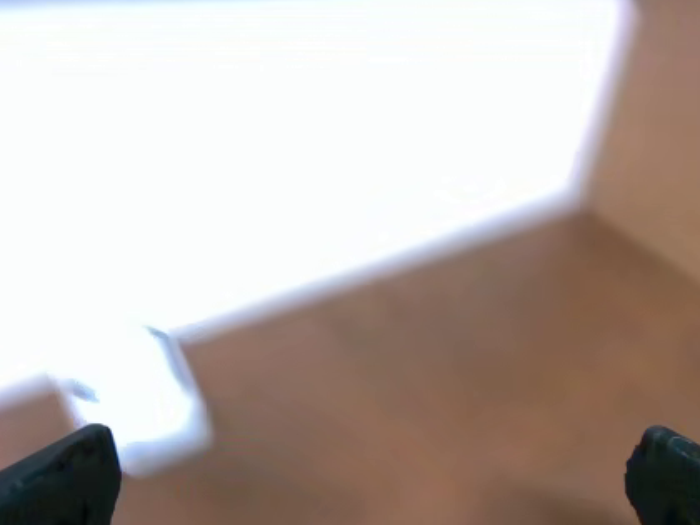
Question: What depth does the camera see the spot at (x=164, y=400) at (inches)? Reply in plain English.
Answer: The spot at (x=164, y=400) has a depth from the camera of 20.0 inches.

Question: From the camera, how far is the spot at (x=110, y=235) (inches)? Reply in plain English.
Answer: The camera's distance to the spot at (x=110, y=235) comes out to 21.3 inches.

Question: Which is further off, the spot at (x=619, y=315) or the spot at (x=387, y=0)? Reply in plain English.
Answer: Comparing how far the spot at (x=619, y=315) and the spot at (x=387, y=0) are from the camera, the farther is the spot at (x=619, y=315).

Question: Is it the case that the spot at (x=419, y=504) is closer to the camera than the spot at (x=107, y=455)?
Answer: No.

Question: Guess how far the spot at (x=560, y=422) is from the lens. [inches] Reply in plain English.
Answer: The spot at (x=560, y=422) has a depth from the camera of 22.8 inches.

